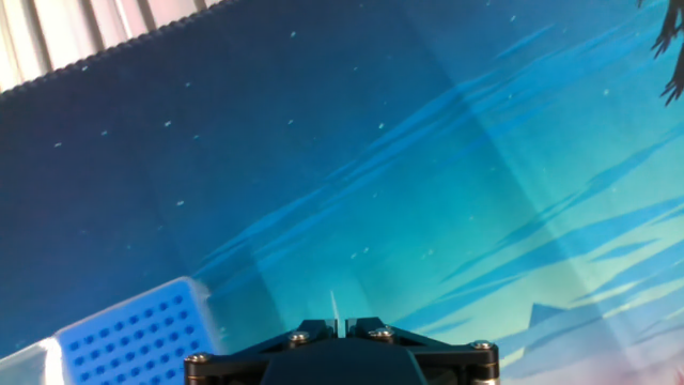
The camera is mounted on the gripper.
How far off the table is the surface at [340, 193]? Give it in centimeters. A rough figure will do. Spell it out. Zero centimetres
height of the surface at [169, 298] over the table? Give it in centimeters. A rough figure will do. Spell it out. Three centimetres
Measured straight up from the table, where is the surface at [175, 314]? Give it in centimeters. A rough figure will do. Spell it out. Three centimetres
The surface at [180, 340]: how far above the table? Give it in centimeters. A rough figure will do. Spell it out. Three centimetres
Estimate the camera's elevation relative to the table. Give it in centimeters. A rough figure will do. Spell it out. Thirty-one centimetres
